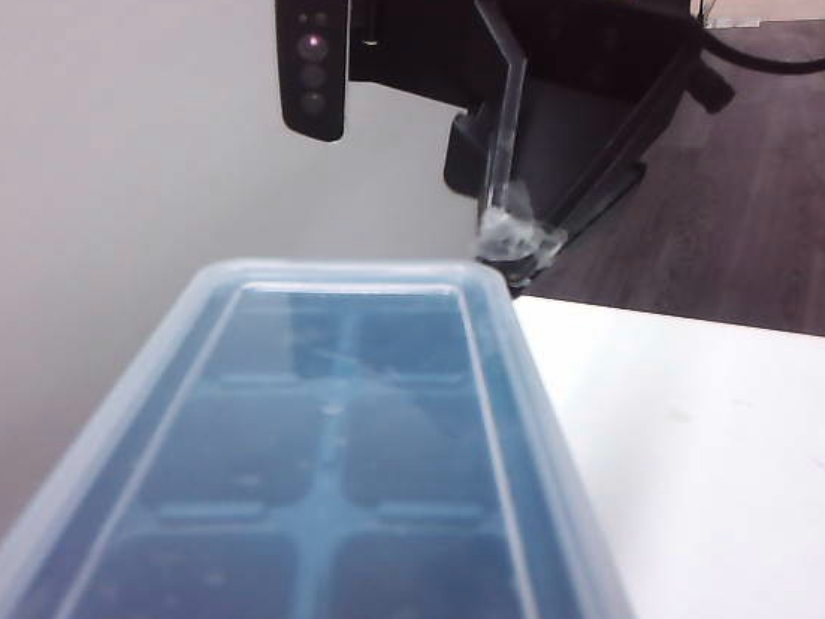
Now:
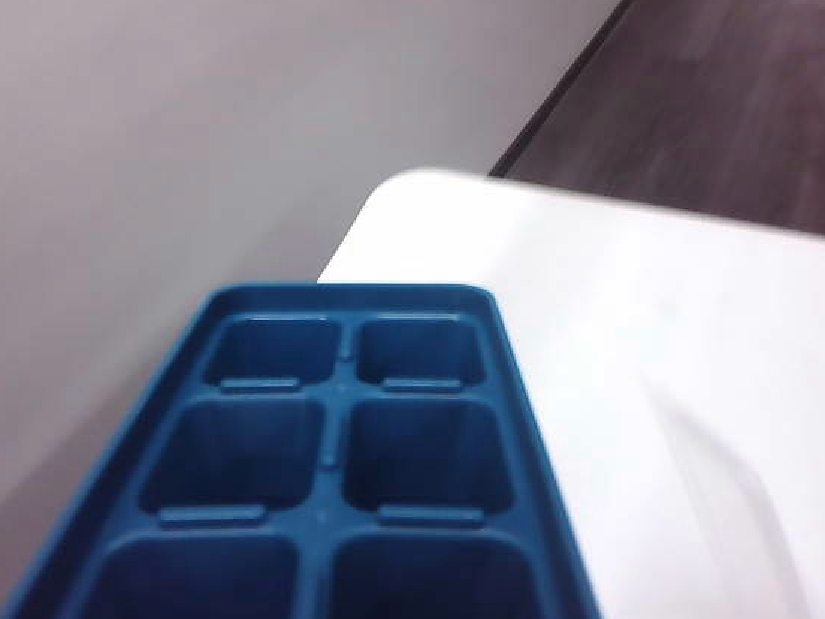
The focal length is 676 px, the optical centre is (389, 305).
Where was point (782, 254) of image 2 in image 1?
[784, 359]
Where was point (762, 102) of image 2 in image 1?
[766, 185]
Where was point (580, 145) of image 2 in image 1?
[589, 235]
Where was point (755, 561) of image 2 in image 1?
out of view
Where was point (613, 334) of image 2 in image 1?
[623, 447]
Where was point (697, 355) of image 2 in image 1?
[707, 467]
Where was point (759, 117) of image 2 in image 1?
[764, 200]
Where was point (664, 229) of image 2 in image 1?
[666, 337]
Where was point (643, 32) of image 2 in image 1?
hidden
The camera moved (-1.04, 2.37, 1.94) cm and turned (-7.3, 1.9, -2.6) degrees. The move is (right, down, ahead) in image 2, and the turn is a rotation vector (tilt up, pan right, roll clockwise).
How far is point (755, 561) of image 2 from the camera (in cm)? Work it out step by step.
Same point in image 1: out of view, so can't triangulate
Estimated depth ≈ 33.2 cm
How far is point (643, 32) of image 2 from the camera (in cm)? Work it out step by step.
Same point in image 1: hidden, so can't triangulate
Estimated depth ≈ 228.3 cm
